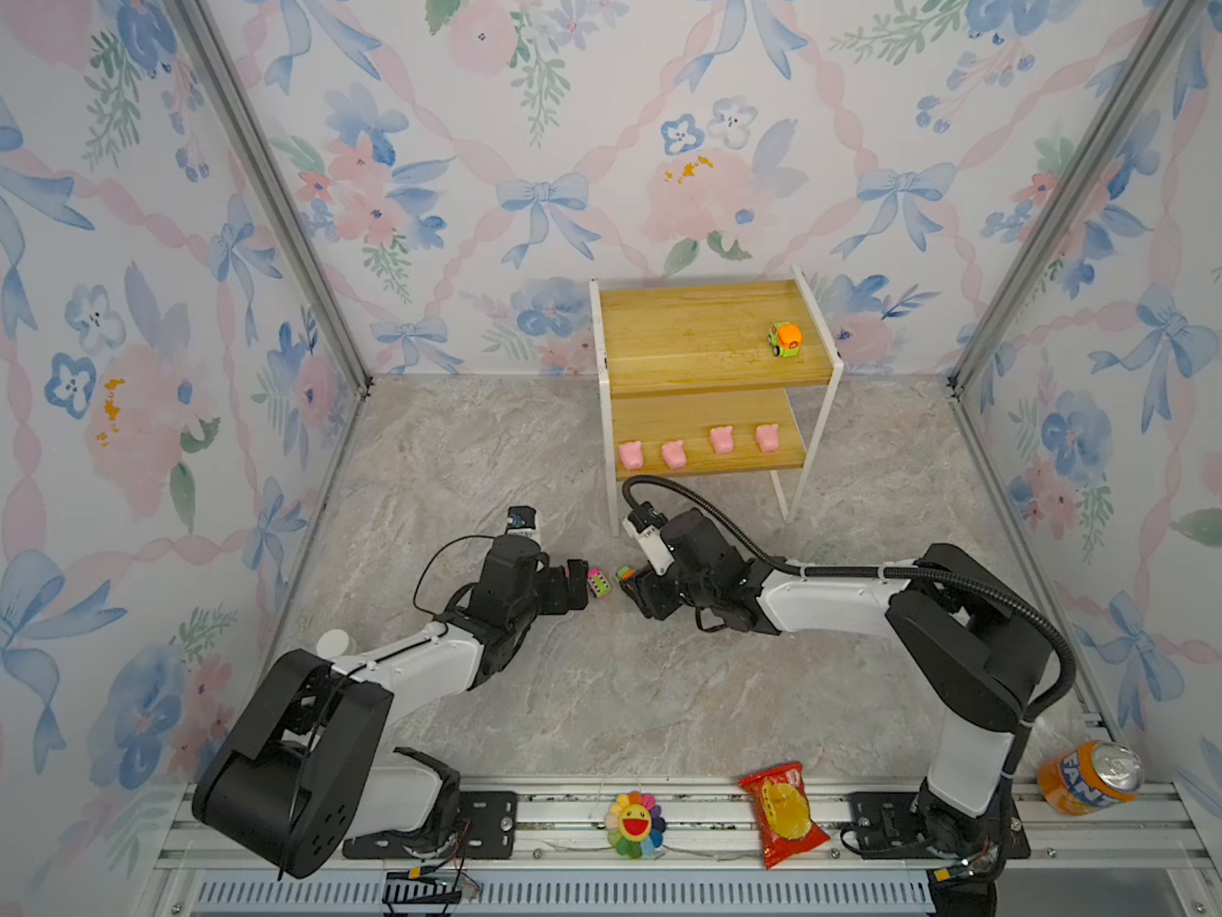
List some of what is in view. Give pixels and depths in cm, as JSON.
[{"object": "green orange toy truck", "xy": [785, 338], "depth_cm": 76.7}]
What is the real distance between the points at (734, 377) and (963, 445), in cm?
60.9
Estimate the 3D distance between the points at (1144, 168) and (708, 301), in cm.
59.9
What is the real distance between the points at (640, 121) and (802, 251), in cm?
34.3
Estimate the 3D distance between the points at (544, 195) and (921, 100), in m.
0.551
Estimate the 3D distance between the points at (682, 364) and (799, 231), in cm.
39.7
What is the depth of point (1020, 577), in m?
0.980
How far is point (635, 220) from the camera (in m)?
1.010
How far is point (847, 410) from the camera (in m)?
1.181
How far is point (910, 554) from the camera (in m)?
0.990
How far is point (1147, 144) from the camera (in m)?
0.820
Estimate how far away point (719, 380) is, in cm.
76.7
